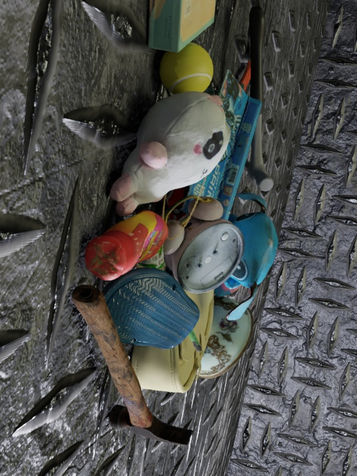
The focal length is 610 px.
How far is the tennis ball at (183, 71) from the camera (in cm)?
73.4
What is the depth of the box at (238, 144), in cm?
96.7
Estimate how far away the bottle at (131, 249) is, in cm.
68.7
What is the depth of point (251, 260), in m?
0.99
